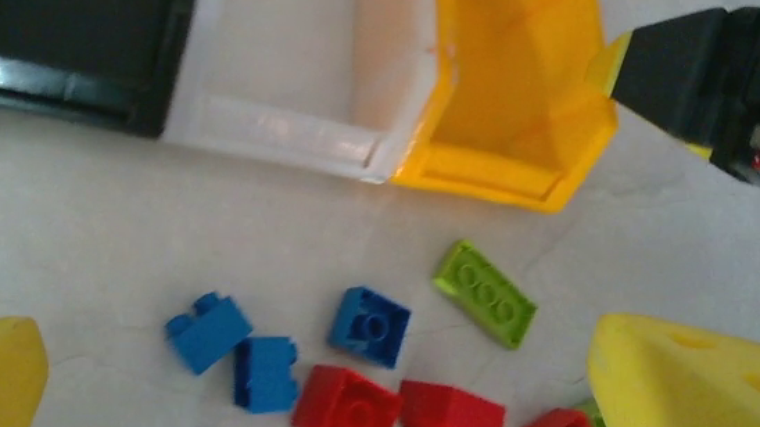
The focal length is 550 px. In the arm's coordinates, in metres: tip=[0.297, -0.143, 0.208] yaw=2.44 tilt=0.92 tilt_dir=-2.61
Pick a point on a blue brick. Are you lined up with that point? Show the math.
Blue brick: at (203, 338)
Where the gripper would land if it went straight down: (151, 357)
Error right in the image ≈ 0.017 m
Error up in the image ≈ 0.008 m
Image right, in the arm's axes = (cos(yaw), sin(yaw)) = (cos(2.44), sin(2.44)) = (-0.764, 0.645)
Image up, in the arm's axes = (-sin(yaw), cos(yaw)) = (-0.645, -0.764)
Move = error right × image right + error up × image up = 0.017 × (-0.764, 0.645) + 0.008 × (-0.645, -0.764) = (-0.018, 0.005) m
New position = tip + move = (0.297, -0.143) + (-0.018, 0.005) = (0.279, -0.138) m
Distance to move = √((-0.018)² + 0.005²) = 0.019 m
Lined up (within 0.02 m)? 0.019 < 0.02, so yes
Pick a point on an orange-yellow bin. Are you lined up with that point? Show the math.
Orange-yellow bin: at (515, 129)
Where the gripper would land if it went straight down: (151, 357)
Error right in the image ≈ 0.224 m
Error up in the image ≈ 0.144 m
Image right, in the arm's axes = (cos(yaw), sin(yaw)) = (cos(2.44), sin(2.44)) = (-0.764, 0.645)
Image up, in the arm's axes = (-sin(yaw), cos(yaw)) = (-0.645, -0.764)
Move = error right × image right + error up × image up = 0.224 × (-0.764, 0.645) + 0.144 × (-0.645, -0.764) = (-0.264, 0.034) m
New position = tip + move = (0.297, -0.143) + (-0.264, 0.034) = (0.033, -0.109) m
Distance to move = √((-0.264)² + 0.034²) = 0.266 m
Lined up (within 0.02 m)? 0.266 ≥ 0.02, so no
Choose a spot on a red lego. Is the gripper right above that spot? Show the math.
Red lego: at (440, 413)
Where the gripper would land if it went straight down: (151, 357)
Error right in the image ≈ 0.129 m
Error up in the image ≈ -0.026 m
Image right, in the arm's axes = (cos(yaw), sin(yaw)) = (cos(2.44), sin(2.44)) = (-0.764, 0.645)
Image up, in the arm's axes = (-sin(yaw), cos(yaw)) = (-0.645, -0.764)
Move = error right × image right + error up × image up = 0.129 × (-0.764, 0.645) + (-0.026) × (-0.645, -0.764) = (-0.082, 0.103) m
New position = tip + move = (0.297, -0.143) + (-0.082, 0.103) = (0.215, -0.040) m
Distance to move = √((-0.082)² + 0.103²) = 0.132 m
Lined up (within 0.02 m)? 0.132 ≥ 0.02, so no
